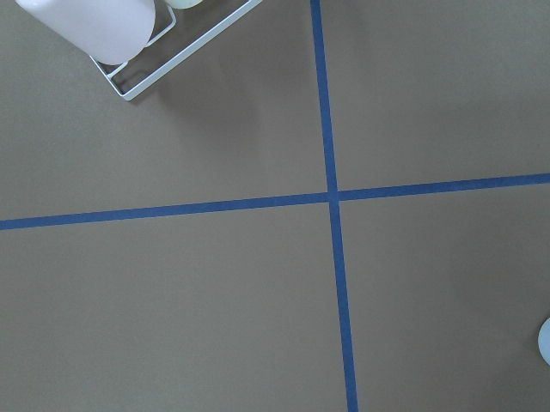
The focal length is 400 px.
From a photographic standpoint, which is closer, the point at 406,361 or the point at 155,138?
the point at 406,361

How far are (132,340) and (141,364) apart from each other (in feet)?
0.084

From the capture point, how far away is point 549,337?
1.237 ft

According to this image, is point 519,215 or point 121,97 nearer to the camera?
point 519,215

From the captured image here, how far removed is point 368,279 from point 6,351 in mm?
383

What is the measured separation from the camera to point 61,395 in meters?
0.410

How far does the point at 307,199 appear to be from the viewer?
404mm

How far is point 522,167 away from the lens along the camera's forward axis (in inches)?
15.41

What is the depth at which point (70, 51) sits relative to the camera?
430 millimetres

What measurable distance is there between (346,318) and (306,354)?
0.176ft

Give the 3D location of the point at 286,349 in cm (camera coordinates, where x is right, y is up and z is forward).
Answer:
(1.1, -14.1, 39.7)

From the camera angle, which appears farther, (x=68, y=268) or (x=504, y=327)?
(x=68, y=268)

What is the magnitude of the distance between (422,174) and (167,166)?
259 millimetres

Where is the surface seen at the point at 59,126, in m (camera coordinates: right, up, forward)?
(-0.230, 0.087, 0.426)

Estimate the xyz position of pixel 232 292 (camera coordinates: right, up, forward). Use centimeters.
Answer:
(-4.3, -8.5, 40.4)

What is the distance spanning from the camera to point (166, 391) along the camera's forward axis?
403mm

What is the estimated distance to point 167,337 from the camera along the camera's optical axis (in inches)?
15.97

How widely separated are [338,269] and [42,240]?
31.0 cm

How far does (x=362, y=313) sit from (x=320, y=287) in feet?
0.157

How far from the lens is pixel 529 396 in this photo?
14.93 inches

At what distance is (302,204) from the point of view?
40.4 cm
